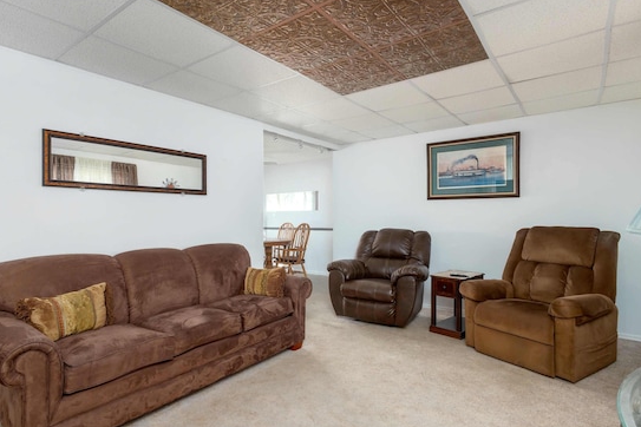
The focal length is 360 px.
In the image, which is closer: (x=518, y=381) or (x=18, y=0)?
(x=18, y=0)

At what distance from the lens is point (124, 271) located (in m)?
2.66

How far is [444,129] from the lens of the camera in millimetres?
4599

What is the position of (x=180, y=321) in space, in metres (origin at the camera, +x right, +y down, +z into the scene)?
(-0.96, 0.74, 2.39)

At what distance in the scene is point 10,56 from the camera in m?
2.36

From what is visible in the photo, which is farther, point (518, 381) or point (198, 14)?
point (518, 381)

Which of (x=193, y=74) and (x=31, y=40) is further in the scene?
(x=193, y=74)

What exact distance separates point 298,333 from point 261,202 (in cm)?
169

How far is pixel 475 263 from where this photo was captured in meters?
4.39

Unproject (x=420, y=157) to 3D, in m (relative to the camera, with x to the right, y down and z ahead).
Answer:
(1.34, -0.75, 4.82)

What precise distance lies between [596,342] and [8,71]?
4.58 metres

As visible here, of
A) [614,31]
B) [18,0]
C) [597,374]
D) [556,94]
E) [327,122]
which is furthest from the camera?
[327,122]

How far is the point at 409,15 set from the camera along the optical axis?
205 cm

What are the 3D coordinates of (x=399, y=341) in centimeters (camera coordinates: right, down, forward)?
(75, 123, 340)

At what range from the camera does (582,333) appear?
257 cm

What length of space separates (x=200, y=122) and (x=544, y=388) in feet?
12.1

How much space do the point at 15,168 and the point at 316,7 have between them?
224 cm

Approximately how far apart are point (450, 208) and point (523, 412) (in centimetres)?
275

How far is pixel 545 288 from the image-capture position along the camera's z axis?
317 cm

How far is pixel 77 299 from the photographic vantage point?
2.22 metres

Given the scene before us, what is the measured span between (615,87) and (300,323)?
11.3 feet

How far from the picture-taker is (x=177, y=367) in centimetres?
222

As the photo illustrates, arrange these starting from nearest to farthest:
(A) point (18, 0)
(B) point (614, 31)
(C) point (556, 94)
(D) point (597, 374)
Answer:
(A) point (18, 0) → (B) point (614, 31) → (D) point (597, 374) → (C) point (556, 94)
